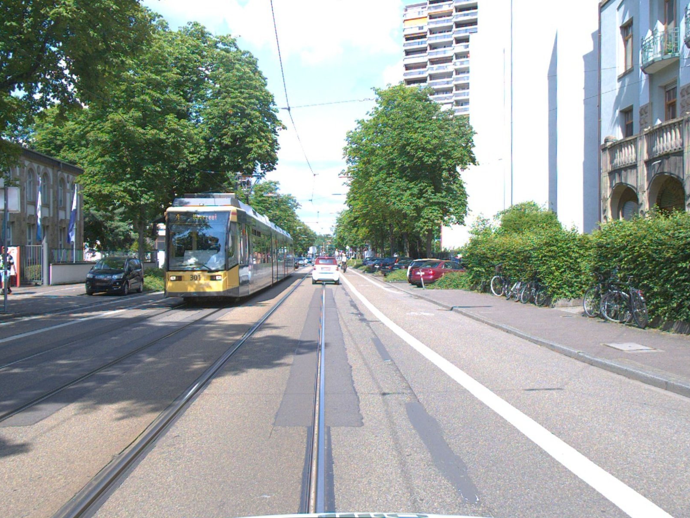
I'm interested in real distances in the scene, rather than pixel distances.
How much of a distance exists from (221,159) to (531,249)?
26.0m

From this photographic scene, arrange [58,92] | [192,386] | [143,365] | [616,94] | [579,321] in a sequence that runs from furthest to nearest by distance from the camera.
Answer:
[616,94]
[58,92]
[579,321]
[143,365]
[192,386]

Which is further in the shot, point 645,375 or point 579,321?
point 579,321

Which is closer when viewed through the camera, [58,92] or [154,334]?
[154,334]

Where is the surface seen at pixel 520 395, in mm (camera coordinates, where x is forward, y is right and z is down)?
(7972, 2002, 1477)

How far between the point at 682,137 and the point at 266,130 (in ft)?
94.6

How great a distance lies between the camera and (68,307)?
23.3 metres

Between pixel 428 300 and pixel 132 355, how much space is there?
16.5m

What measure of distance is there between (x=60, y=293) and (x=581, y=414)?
1096 inches

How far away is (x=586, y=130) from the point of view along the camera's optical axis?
37.7m

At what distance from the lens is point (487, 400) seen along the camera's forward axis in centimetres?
758

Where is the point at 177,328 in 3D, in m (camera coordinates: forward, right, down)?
(15.22, -3.67, 1.46)

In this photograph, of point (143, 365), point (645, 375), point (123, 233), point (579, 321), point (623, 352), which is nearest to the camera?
point (645, 375)

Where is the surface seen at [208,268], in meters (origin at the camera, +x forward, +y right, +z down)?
(20.92, -4.13, 0.26)

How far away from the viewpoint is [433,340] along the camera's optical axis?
13126 mm

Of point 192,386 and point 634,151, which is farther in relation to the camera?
point 634,151

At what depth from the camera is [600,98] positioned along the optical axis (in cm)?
3167

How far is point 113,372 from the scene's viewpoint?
31.1 feet

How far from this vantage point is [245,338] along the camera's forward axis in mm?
13491

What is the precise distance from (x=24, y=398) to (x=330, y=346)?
5.61 m

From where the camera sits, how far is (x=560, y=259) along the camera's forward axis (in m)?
20.0

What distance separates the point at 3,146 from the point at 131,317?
18.6 ft

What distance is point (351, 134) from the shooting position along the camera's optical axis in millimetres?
58060
